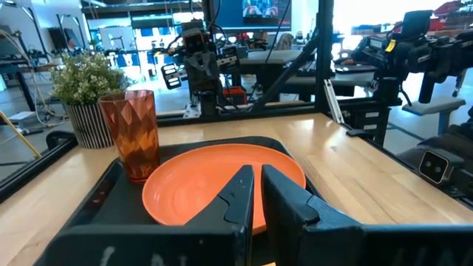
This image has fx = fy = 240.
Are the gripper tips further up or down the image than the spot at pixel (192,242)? Up.
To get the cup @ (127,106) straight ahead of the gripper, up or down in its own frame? down
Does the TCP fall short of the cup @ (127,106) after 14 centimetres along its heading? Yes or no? Yes.
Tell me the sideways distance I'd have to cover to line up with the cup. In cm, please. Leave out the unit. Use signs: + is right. -19.5
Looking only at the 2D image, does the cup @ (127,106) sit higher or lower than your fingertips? Higher.
